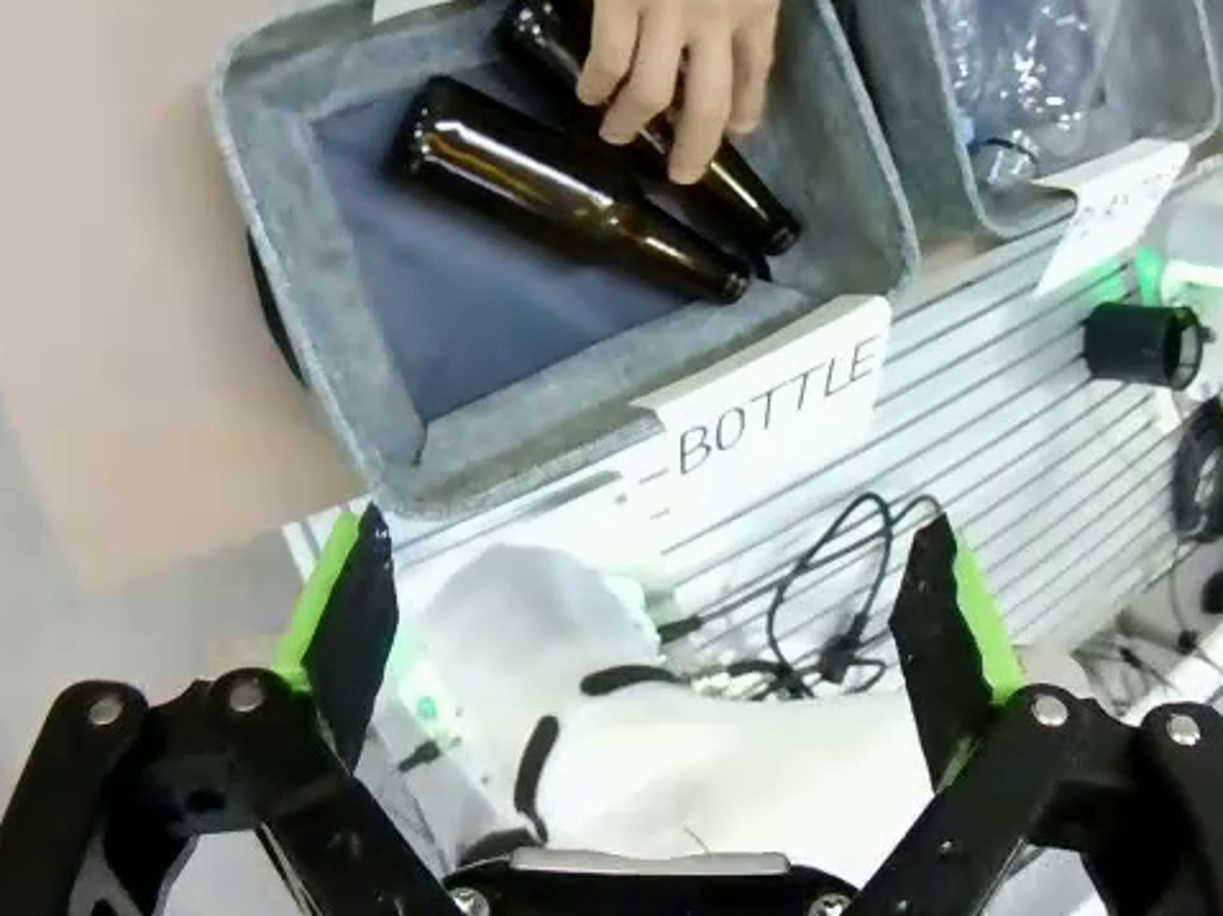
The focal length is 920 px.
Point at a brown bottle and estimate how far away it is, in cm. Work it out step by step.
Pixel: (523, 172)
Edge pixels: (411, 119), (747, 276)
Size in the image = sqrt((747 - 411)^2 + (276 - 119)^2) = 371 px
Actual size ≈ 20.3 cm
Depth = focal length * actual size / size in the image = 920 * 20.3 / 371 = 50.3 cm
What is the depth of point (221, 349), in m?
0.448
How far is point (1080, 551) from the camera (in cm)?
86.0
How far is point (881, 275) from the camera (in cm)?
46.5
